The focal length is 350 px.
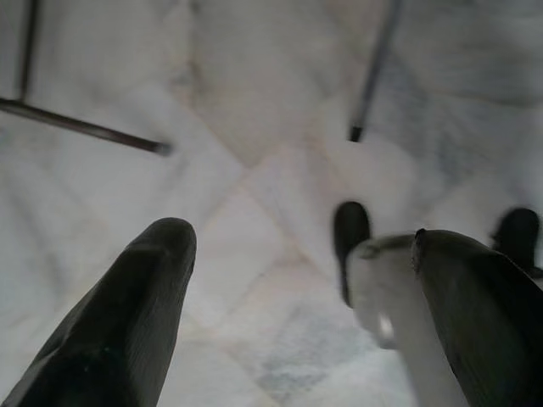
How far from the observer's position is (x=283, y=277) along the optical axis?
64.0cm

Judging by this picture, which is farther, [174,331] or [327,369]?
[327,369]

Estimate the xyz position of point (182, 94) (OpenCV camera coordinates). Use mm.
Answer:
(-169, -198, 640)

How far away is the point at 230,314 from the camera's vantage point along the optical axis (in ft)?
2.155

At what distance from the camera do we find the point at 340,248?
0.604 meters

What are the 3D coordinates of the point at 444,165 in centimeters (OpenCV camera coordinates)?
(29.7, -6.1, 59.8)

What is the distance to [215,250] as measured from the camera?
2.134 ft

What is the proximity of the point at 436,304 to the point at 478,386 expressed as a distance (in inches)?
0.82

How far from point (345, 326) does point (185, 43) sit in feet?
1.971

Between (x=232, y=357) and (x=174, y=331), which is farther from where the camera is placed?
(x=232, y=357)

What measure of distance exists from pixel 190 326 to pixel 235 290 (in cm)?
11.9

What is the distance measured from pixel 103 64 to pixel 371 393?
0.829 metres

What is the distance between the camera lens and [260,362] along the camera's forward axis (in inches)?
25.97

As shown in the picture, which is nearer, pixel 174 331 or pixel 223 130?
pixel 174 331

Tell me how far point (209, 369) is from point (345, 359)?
0.266m

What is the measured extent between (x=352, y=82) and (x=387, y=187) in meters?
0.195

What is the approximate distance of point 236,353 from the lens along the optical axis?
0.663m

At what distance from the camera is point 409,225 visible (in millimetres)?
611

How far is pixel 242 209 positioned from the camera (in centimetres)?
64.0

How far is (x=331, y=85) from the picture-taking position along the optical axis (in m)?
0.606

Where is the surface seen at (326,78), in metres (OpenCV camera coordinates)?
(0.092, -0.216, 0.606)
